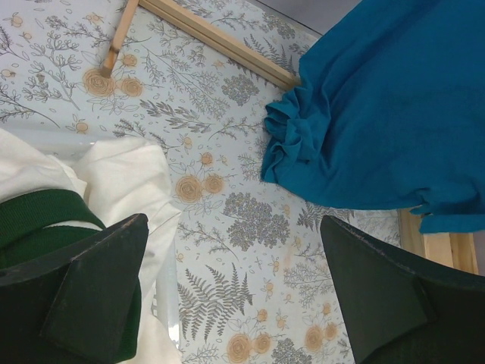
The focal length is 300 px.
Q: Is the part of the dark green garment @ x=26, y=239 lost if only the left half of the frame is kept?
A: no
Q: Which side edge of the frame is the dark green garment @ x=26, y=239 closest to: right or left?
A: left
